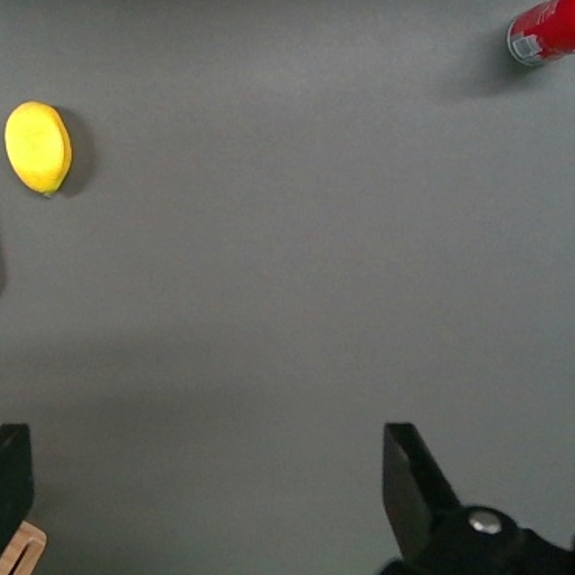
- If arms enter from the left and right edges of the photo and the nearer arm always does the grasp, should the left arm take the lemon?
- yes
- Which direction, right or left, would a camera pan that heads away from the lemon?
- right
